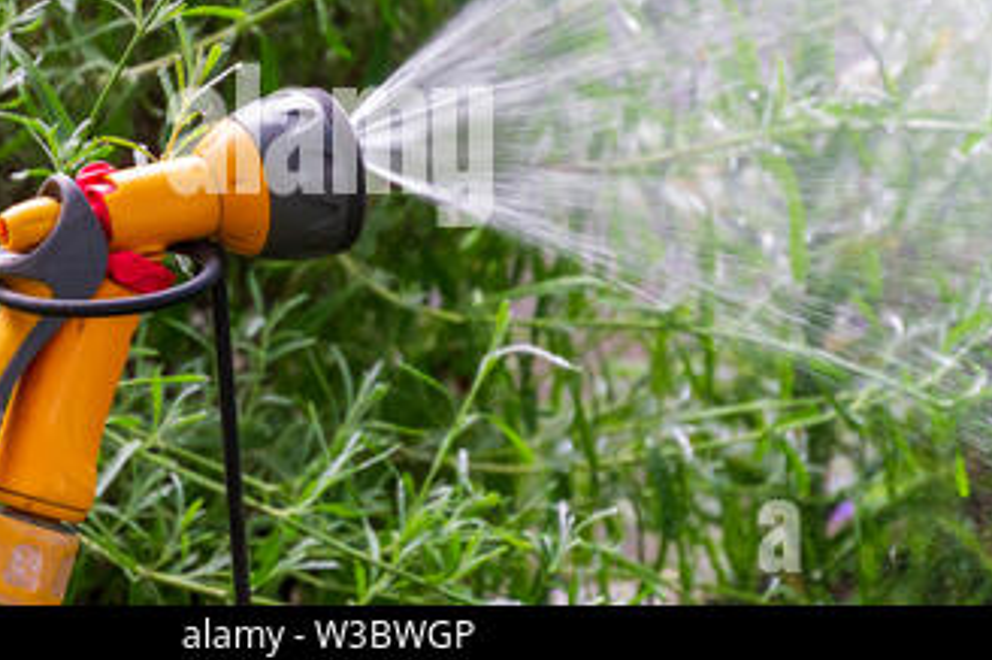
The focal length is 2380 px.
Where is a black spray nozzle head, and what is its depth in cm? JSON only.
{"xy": [306, 174], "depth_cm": 80.5}
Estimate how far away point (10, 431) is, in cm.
80.4
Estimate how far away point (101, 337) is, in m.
0.806
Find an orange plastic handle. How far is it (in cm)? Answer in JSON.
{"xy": [62, 419], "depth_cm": 79.9}
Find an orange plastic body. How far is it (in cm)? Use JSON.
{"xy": [83, 346], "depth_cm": 80.2}
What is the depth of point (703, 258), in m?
1.177
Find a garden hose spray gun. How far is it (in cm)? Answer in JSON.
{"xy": [101, 307], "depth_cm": 76.8}
